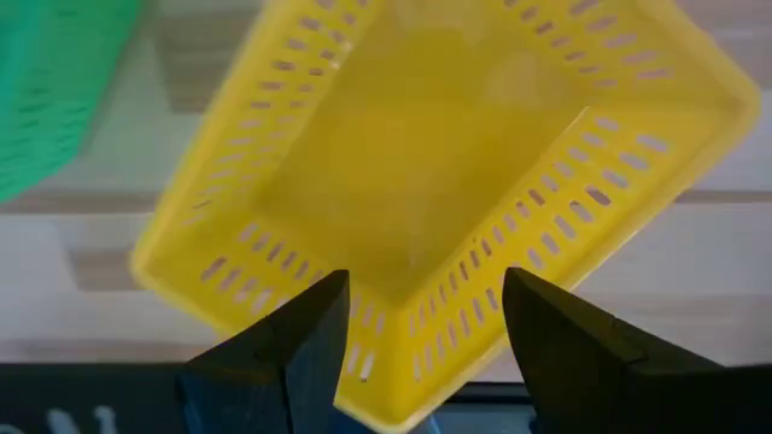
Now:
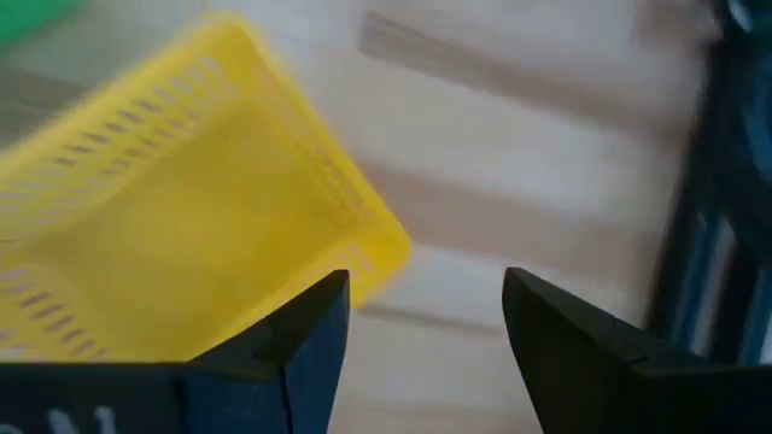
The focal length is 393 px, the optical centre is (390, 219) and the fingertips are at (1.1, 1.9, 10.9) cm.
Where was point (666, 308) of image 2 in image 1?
out of view
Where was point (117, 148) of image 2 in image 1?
[301, 72]
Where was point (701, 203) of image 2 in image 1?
out of view
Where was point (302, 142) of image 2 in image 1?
out of view
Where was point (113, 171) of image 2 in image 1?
[302, 102]
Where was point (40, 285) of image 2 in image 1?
[270, 232]
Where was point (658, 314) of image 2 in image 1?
out of view
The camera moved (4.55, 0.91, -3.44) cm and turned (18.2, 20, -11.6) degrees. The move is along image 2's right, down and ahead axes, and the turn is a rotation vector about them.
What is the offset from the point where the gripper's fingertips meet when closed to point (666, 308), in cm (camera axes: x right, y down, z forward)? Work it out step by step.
Match in image 1: out of view, so can't triangulate
Depth ≈ 24.1 cm
Right of the camera ≈ 17.1 cm
Down from the camera ≈ 5.5 cm
Offset = (right, down, depth) - fingertips = (17.1, 5.5, 24.1) - (1.1, 1.9, 10.9) = (16.0, 3.6, 13.2) cm
Between the fingers? no
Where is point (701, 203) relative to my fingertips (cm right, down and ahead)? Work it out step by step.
Match in image 1: out of view, so can't triangulate
Depth ≈ 23.3 cm
Right of the camera ≈ 18.7 cm
Down from the camera ≈ -1.0 cm
Offset = (right, down, depth) - fingertips = (18.7, -1.0, 23.3) - (1.1, 1.9, 10.9) = (17.6, -2.9, 12.4) cm
Between the fingers? no
